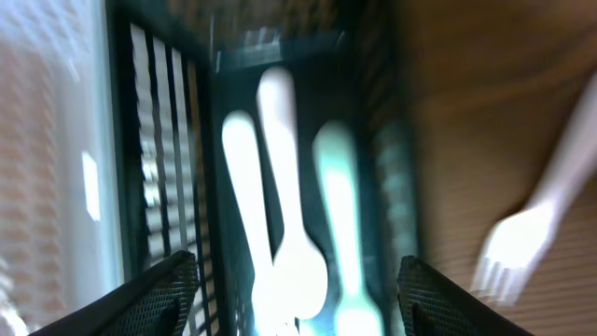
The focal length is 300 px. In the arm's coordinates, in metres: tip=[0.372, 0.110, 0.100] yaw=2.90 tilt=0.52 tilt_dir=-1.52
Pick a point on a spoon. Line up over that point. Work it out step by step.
Spoon: at (299, 261)
Going straight down, the gripper lands at: (321, 231)
Error right in the image ~ -0.014 m
Error up in the image ~ -0.019 m
Image right, in the arm's axes = (cos(yaw), sin(yaw)) = (cos(2.90), sin(2.90)) = (-0.971, 0.239)
Image up, in the arm's axes = (-sin(yaw), cos(yaw)) = (-0.239, -0.971)
Move = error right * image right + error up * image up = -0.014 * (-0.971, 0.239) + (-0.019) * (-0.239, -0.971) = (0.018, 0.015) m
Goal = tip + move = (0.372, 0.110) + (0.018, 0.015) = (0.390, 0.125) m
Length of the move = sqrt(0.018**2 + 0.015**2) = 0.023 m
Lined up to begin with (within 0.02 m)? 0.023 >= 0.02, so no
